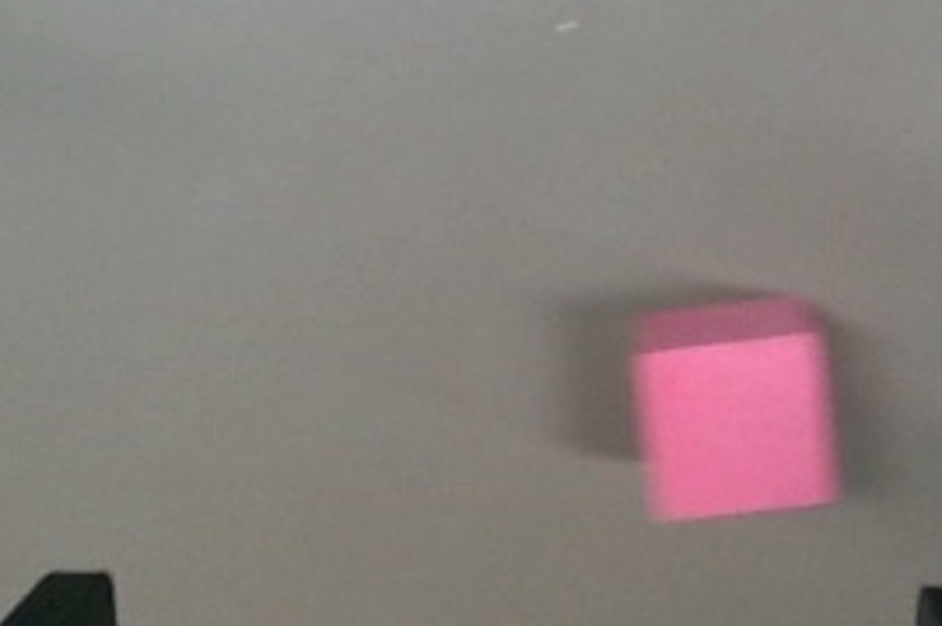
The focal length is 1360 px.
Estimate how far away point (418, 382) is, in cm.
52.1
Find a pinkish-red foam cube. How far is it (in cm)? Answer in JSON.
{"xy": [737, 403], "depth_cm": 45.4}
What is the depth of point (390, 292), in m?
0.518
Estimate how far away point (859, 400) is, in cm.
51.1
